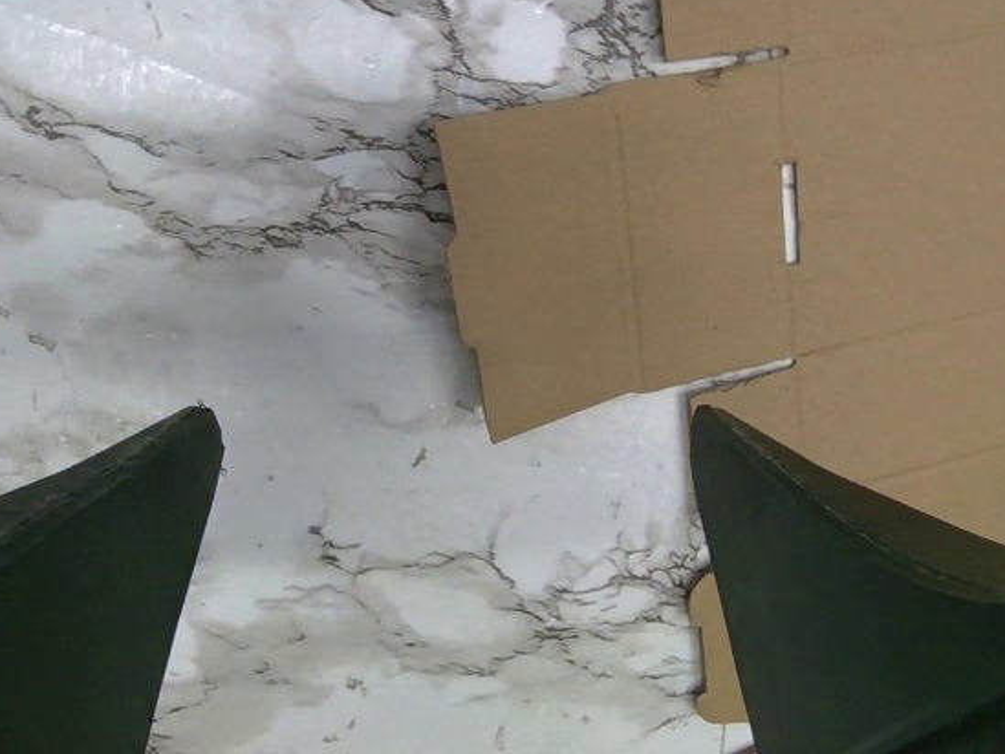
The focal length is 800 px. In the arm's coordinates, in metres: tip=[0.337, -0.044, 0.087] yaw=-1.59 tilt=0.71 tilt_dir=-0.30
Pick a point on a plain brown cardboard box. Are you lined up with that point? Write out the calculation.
Plain brown cardboard box: pixel (1004, 105)
Going straight down, the gripper lands at: (398, 343)
Offset right in the picture ≈ 0.189 m
Offset up in the picture ≈ 0.068 m
Picture right, in the arm's axes = (cos(yaw), sin(yaw)) = (cos(-1.59), sin(-1.59)) = (-0.019, -1.000)
Picture up, in the arm's axes = (-sin(yaw), cos(yaw)) = (1.000, -0.019)
Move = offset right * picture right + offset up * picture up = 0.189 * (-0.019, -1.000) + 0.068 * (1.000, -0.019) = (0.064, -0.190) m
Target = tip + move = (0.337, -0.044) + (0.064, -0.190) = (0.401, -0.234) m
Length of the move = sqrt(0.064^2 + (-0.190)^2) = 0.200 m
Lined up (within 0.02 m)? 0.200 >= 0.02, so no
